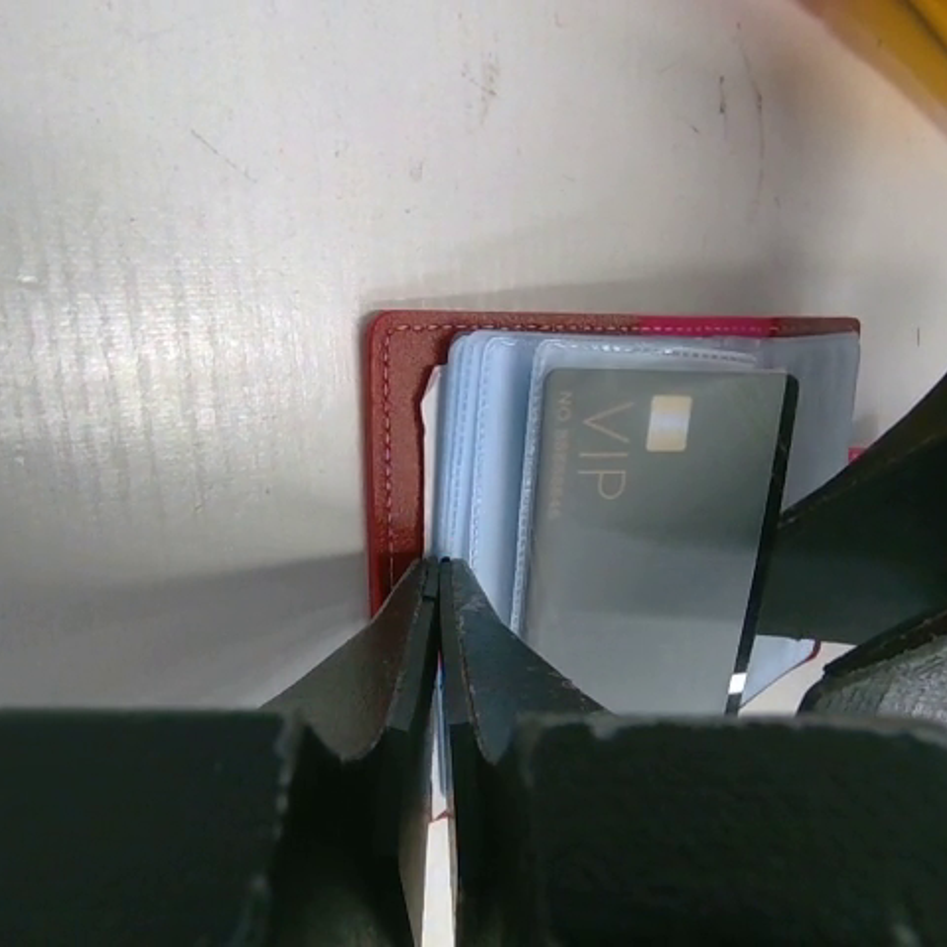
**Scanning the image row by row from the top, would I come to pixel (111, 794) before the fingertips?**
No.

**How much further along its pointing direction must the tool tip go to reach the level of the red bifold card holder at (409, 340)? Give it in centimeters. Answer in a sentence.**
In the pointing direction, the distance still to close between the jaws and the red bifold card holder at (409, 340) is 2.8 cm.

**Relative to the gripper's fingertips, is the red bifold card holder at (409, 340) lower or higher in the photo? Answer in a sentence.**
In the photo, the red bifold card holder at (409, 340) appears higher than the gripper's fingertips.

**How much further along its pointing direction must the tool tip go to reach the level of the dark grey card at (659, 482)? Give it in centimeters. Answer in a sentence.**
In the pointing direction, the distance still to close between the jaws and the dark grey card at (659, 482) is 1.4 cm.

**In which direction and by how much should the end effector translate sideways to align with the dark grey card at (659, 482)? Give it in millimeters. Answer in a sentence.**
The TCP must translate sideways to align with the dark grey card at (659, 482), by 44 mm right.

